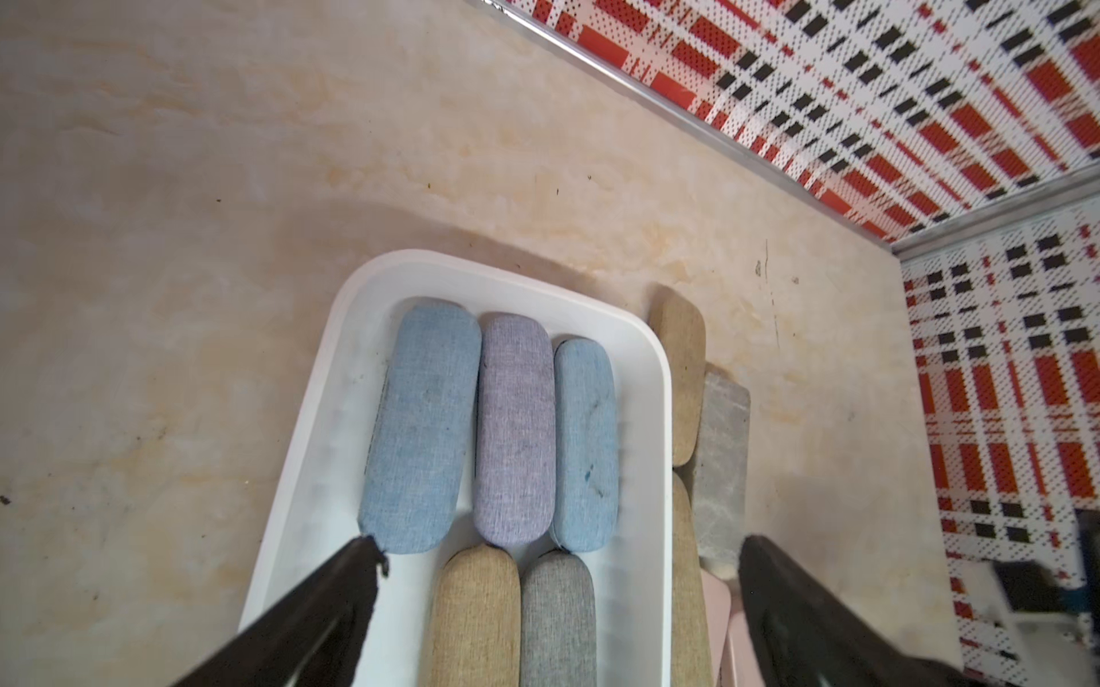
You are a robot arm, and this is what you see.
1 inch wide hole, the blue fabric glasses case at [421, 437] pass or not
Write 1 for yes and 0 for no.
0
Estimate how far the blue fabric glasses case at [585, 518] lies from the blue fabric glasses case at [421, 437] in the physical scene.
5.4 inches
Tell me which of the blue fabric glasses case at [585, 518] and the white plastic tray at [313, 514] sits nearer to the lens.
the white plastic tray
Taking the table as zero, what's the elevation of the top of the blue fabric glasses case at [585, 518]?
1.5 inches
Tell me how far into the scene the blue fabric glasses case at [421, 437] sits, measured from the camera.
10.0 inches
